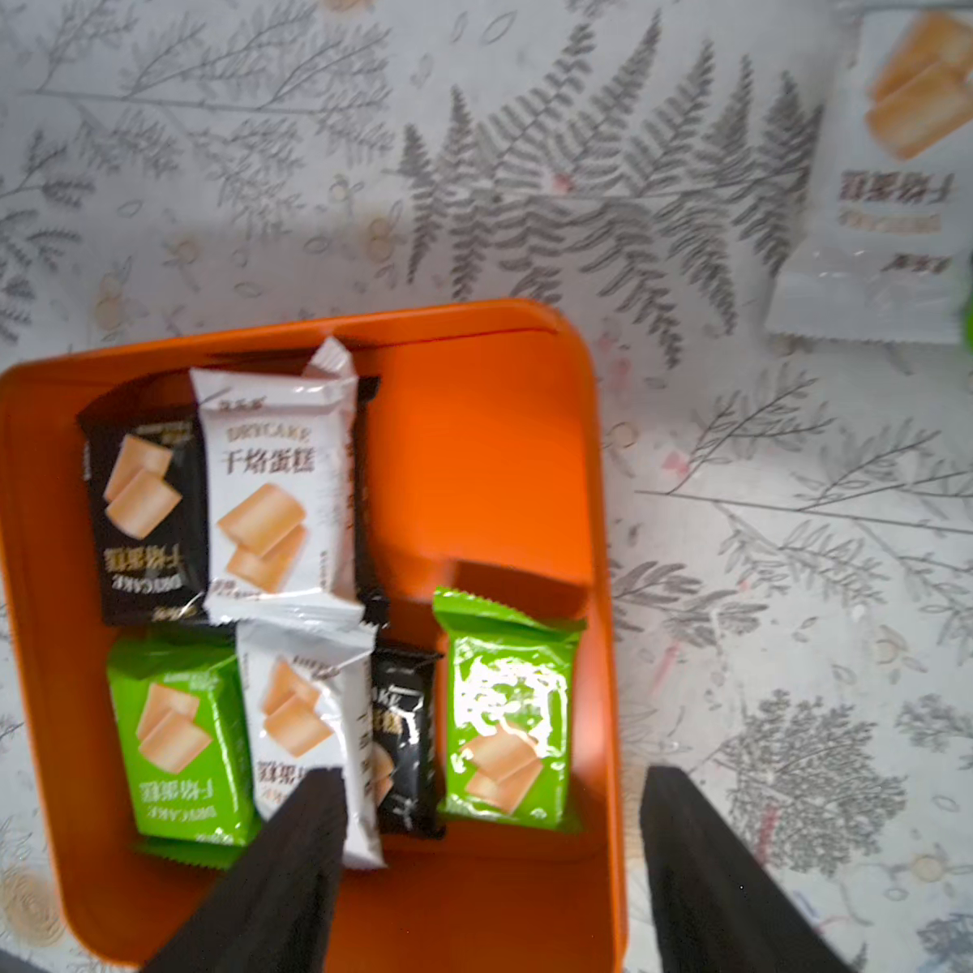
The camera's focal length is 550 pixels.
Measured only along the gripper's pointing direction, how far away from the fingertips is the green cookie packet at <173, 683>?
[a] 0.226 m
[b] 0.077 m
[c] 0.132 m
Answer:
[b] 0.077 m
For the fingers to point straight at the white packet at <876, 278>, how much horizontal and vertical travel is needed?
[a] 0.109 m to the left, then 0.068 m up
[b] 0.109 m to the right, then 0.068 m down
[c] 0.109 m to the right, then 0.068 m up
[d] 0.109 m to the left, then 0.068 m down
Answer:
[c] 0.109 m to the right, then 0.068 m up
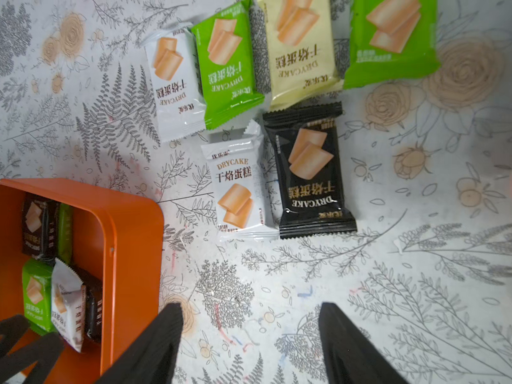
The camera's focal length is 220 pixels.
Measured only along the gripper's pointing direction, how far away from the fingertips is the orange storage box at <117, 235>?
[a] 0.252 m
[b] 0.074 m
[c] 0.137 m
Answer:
[b] 0.074 m
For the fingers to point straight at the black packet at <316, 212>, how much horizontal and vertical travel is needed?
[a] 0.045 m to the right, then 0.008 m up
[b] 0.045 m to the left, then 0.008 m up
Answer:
[a] 0.045 m to the right, then 0.008 m up
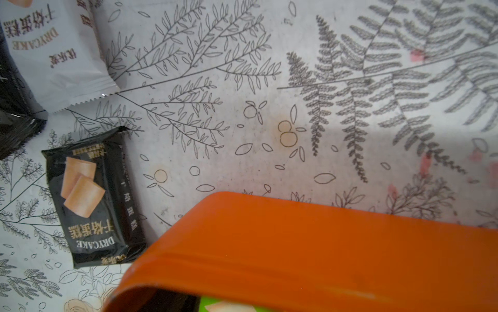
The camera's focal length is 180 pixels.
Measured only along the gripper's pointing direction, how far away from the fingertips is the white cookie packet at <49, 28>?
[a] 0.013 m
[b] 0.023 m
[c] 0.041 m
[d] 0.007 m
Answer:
[c] 0.041 m
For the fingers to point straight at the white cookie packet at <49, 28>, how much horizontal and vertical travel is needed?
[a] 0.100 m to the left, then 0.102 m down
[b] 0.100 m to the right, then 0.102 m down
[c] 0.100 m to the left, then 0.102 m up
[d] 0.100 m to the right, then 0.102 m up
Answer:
[c] 0.100 m to the left, then 0.102 m up
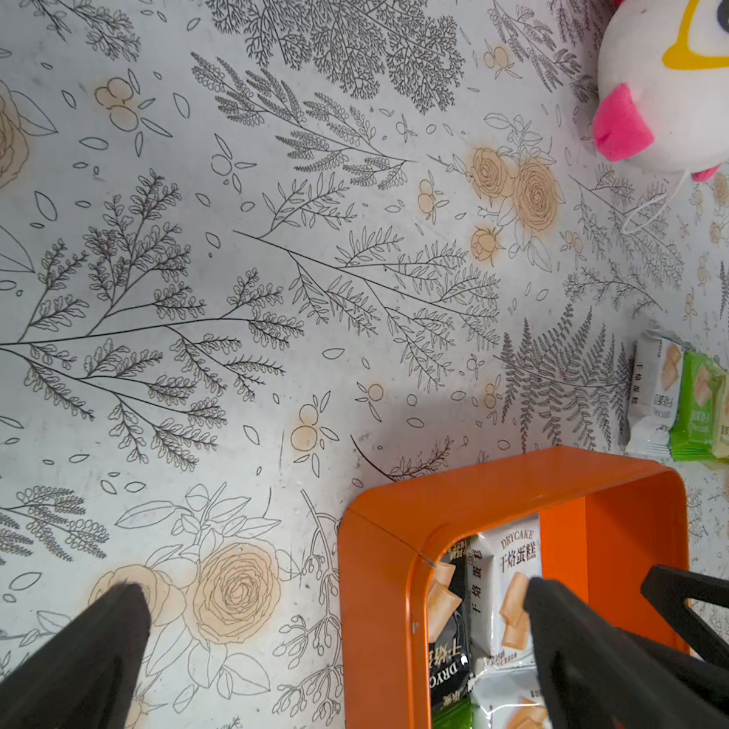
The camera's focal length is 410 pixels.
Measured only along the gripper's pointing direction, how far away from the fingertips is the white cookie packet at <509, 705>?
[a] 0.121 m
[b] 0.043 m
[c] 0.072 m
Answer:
[b] 0.043 m
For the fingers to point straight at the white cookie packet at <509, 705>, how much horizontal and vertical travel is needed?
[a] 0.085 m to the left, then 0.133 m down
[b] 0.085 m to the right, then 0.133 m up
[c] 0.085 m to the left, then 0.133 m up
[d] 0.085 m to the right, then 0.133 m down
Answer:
[d] 0.085 m to the right, then 0.133 m down
